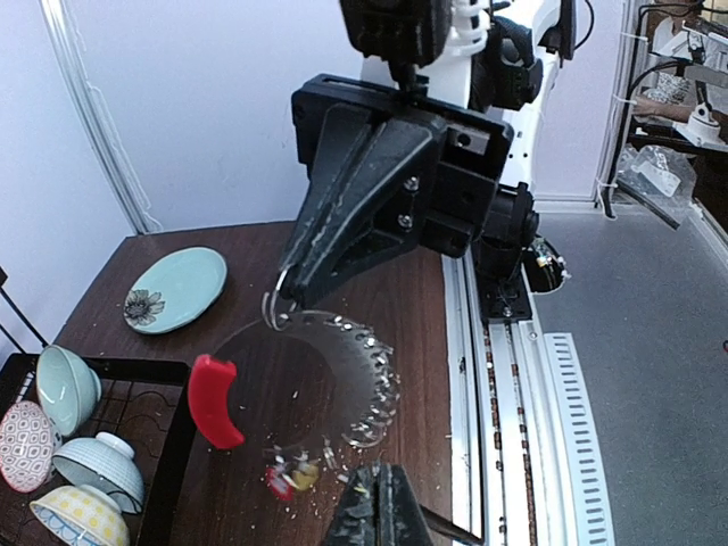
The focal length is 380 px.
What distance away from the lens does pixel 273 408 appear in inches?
16.72

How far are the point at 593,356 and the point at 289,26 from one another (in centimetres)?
65.6

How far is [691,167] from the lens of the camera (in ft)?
2.064

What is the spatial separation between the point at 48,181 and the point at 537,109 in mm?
826

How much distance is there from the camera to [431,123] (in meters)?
0.141

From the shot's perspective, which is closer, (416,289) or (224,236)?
(416,289)

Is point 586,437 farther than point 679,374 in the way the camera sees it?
No

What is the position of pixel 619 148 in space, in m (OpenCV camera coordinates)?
(0.439, -0.244, 0.563)

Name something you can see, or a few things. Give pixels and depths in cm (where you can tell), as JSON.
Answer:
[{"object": "keyring", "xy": [362, 366]}, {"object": "red sleeve", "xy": [214, 400]}, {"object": "metal rail", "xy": [501, 377], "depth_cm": 42.4}, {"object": "teal plate", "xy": [174, 291], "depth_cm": 58.4}]

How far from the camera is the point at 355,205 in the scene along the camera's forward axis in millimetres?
130

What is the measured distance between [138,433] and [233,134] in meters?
0.538

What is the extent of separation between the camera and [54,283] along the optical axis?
0.552 metres

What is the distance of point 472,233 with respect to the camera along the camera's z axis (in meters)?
0.176

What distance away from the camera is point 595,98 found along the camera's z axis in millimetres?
531

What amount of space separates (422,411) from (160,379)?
0.326 metres

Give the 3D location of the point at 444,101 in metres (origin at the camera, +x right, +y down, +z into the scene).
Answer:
(0.030, -0.080, 0.154)

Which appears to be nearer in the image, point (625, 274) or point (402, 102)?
point (402, 102)

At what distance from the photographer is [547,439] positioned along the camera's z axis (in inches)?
14.10
